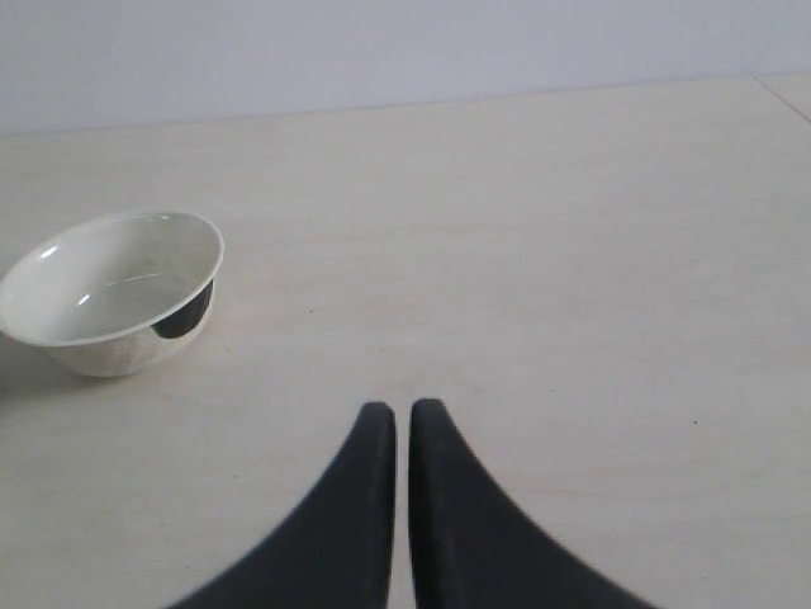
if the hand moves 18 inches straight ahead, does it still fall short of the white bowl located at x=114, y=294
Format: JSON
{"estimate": false}

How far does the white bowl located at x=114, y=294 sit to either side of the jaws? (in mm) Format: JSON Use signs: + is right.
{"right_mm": -185}

